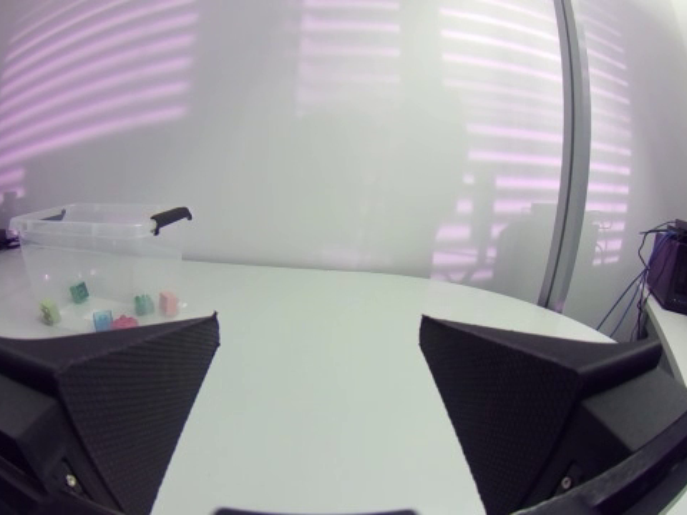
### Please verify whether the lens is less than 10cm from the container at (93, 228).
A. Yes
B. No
B. No

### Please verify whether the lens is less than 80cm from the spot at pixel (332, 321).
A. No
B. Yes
B. Yes

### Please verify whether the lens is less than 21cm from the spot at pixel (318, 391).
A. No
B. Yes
A. No

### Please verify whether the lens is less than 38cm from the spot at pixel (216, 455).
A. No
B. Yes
B. Yes

